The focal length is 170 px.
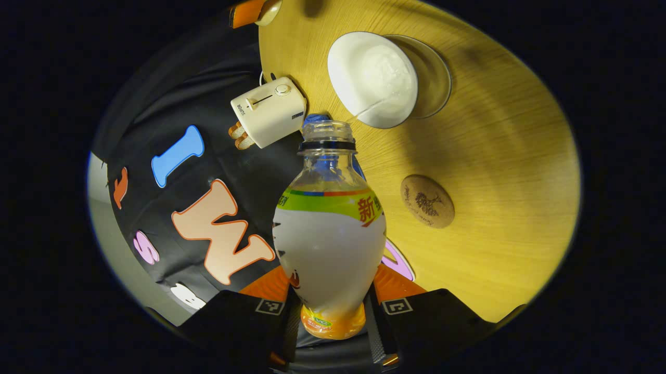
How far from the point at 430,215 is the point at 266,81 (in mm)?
807

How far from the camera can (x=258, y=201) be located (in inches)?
22.15

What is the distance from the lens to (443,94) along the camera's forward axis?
0.388 feet

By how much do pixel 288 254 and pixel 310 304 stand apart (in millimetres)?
48

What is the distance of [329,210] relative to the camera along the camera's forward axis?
80 mm

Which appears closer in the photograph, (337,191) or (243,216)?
(337,191)

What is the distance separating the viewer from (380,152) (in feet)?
1.00

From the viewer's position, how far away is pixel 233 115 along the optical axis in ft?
1.69

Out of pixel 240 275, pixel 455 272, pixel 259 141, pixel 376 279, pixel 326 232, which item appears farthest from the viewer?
pixel 240 275

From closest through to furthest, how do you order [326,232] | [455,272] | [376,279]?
1. [326,232]
2. [376,279]
3. [455,272]

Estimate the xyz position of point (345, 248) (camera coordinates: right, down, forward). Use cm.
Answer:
(0.5, 3.2, 7.7)

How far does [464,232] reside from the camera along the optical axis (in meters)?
0.22

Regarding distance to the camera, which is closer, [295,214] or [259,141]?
[295,214]

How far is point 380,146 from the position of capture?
0.29 m

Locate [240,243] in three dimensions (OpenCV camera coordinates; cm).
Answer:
(-35.6, 22.4, 52.1)

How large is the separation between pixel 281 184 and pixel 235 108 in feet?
1.18

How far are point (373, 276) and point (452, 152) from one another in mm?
184

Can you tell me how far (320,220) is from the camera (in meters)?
0.08

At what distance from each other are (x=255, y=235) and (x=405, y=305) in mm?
601

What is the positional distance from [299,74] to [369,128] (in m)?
0.26

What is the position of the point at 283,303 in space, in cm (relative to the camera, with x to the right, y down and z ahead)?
(-2.9, 7.1, 6.9)

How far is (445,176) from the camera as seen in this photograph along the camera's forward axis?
0.20m
